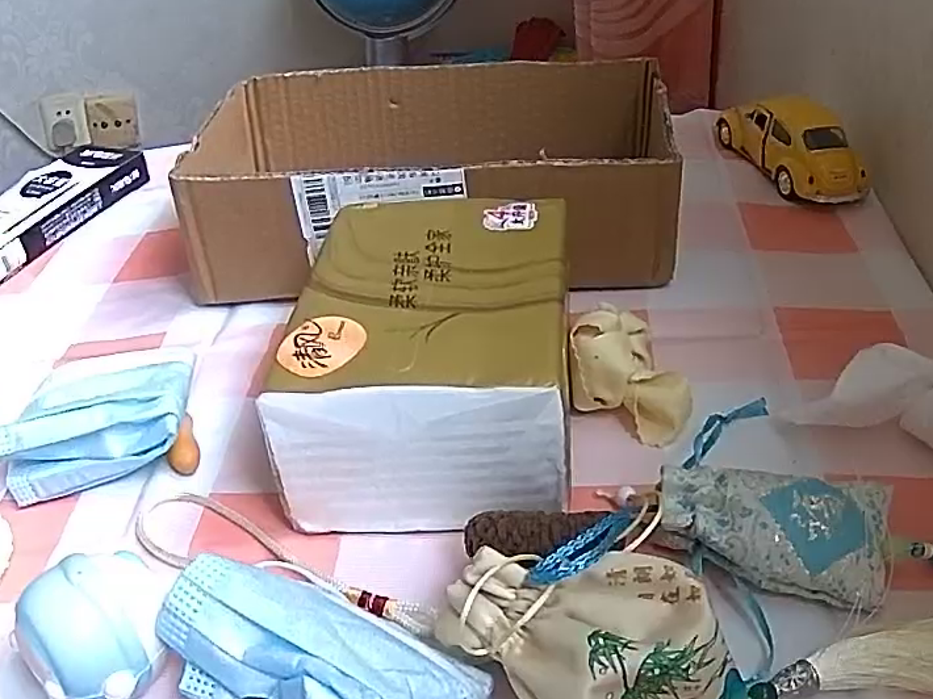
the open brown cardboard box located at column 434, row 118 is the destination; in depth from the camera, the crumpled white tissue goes farther
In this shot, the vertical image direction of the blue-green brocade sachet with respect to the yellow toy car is down.
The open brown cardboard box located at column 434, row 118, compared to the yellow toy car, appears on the left side in the image.
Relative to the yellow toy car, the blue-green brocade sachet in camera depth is closer.
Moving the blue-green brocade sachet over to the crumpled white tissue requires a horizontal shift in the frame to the right.
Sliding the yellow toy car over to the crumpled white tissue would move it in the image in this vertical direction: down.
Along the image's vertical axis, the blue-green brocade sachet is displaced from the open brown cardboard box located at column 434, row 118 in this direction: down.
